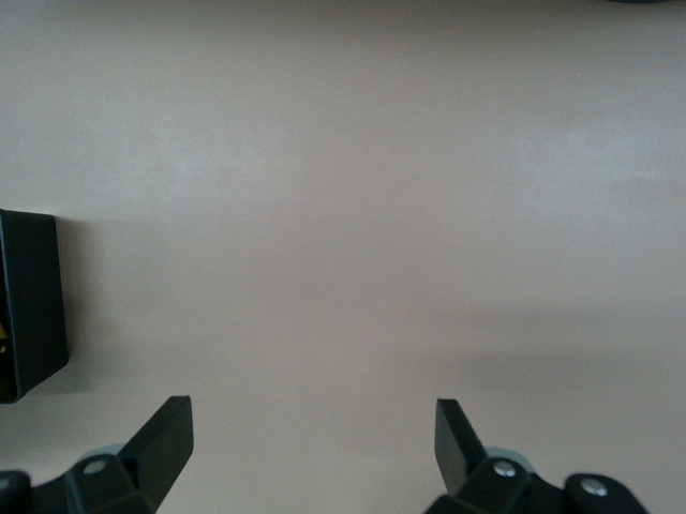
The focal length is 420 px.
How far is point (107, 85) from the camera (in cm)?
56.2
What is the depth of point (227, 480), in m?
0.611
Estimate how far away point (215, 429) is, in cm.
60.4
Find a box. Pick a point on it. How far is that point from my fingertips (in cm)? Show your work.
Where the fingertips would meet: pixel (318, 409), depth ≈ 16.4 cm
Box: pixel (27, 301), depth ≈ 51.4 cm
Forward = object depth - fingertip depth = 51.4 - 16.4 = 35.0 cm
Right of the fingertips ≈ -38.8 cm
Down from the fingertips ≈ -0.6 cm
Distance = √(forward² + right² + down²) = √(35.0² + (-38.8)² + (-0.6)²) = 52.3 cm
